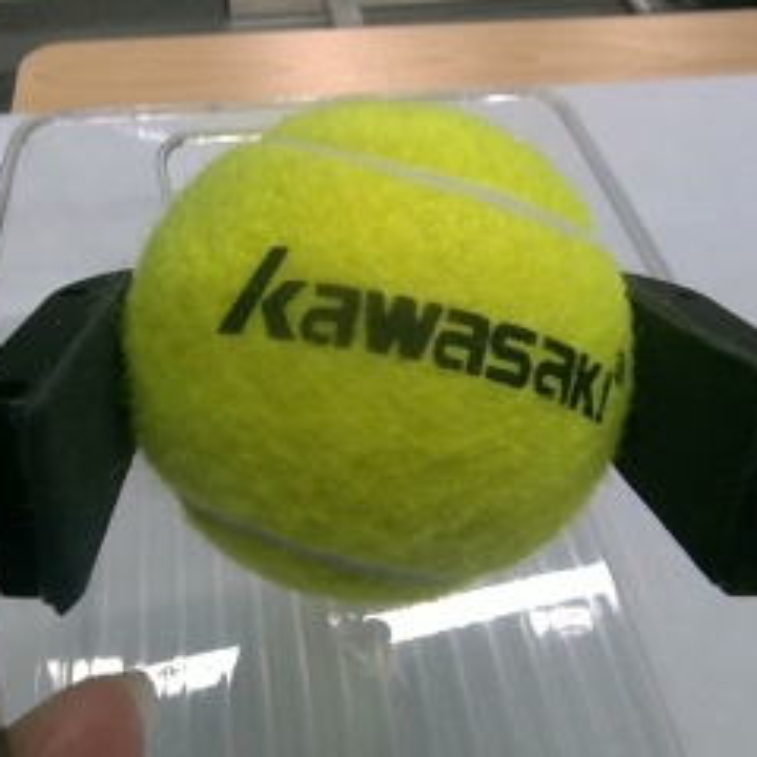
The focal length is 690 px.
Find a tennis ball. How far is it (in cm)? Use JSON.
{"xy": [376, 332], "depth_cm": 6.0}
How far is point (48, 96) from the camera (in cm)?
36.0
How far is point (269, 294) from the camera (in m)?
0.062
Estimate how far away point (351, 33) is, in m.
0.407
